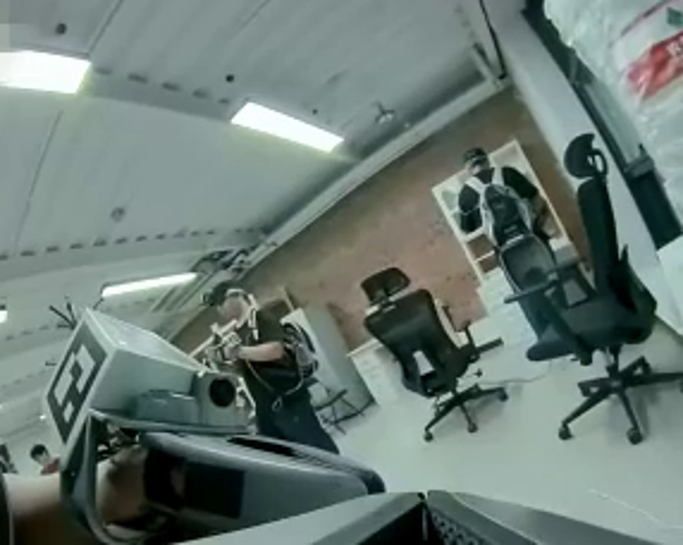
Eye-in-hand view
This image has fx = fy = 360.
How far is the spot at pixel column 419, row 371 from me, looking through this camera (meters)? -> The depth is 2.277 m.
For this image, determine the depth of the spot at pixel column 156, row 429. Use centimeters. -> The depth is 15.2 cm.
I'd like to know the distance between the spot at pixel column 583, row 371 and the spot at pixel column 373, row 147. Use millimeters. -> Somewhere around 3373 mm.
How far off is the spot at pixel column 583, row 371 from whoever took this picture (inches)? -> Approximately 75.7 in.
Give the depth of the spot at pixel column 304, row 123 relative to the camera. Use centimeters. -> It's roughly 278.2 cm from the lens.
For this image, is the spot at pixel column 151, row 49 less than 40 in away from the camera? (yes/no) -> No.
